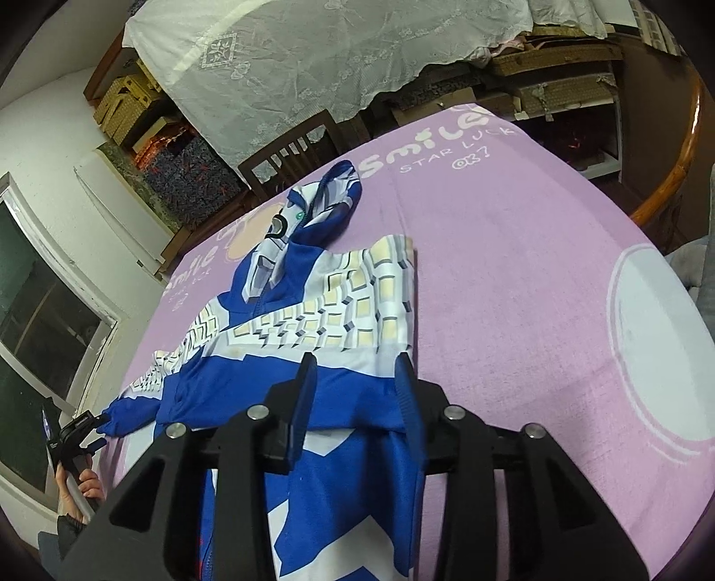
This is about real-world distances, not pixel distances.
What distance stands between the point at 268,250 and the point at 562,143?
4.699 feet

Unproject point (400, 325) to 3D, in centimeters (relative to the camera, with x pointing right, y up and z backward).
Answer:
(3.2, -2.2, -18.4)

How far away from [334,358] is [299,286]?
10.7 centimetres

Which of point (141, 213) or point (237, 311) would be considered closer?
point (237, 311)

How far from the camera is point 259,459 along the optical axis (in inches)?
2.50

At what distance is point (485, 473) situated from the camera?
5.2 cm

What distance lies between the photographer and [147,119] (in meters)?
0.991

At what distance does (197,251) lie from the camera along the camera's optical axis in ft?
2.226

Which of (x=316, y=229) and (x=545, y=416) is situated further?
(x=316, y=229)

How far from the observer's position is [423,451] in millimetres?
67

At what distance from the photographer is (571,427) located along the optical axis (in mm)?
98

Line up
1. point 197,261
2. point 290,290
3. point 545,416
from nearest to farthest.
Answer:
point 545,416
point 290,290
point 197,261

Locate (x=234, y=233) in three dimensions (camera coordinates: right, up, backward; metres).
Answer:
(-0.274, 0.139, -0.584)

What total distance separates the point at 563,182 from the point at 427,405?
10.74 inches

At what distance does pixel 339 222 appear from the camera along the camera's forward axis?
1.124 feet

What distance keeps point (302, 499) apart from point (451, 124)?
54.0cm

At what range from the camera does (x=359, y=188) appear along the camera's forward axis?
39.1cm

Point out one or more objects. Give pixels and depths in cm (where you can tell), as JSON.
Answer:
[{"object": "dark wooden chair", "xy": [291, 152], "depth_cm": 81.6}, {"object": "curved wooden rail", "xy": [675, 180]}, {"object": "pink tablecloth", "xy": [514, 268], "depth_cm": 18.3}, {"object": "lace-covered shelf", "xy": [313, 58]}]
